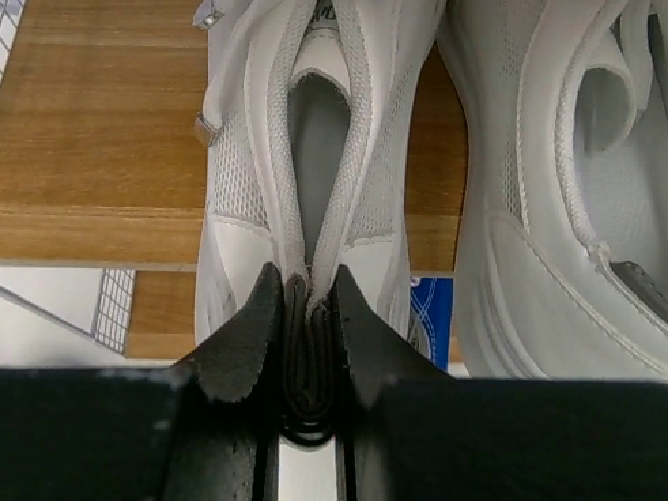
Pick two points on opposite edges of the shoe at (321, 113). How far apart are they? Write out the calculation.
Real size ≈ 5.6 cm
Edges: (202, 113), (410, 113)
Size in pixels = 410 - 202 = 208 px
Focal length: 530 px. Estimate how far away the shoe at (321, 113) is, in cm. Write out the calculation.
Distance from the camera = focal length × real size / size in pixels = 530 × 5.6 / 208 = 14.3 cm
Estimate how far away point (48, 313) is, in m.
0.283
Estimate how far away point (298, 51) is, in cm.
13.5
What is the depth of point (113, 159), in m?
0.207
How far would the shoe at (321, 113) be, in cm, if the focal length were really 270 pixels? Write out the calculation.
Distance from the camera = focal length × real size / size in pixels = 270 × 5.6 / 208 = 7.3 cm
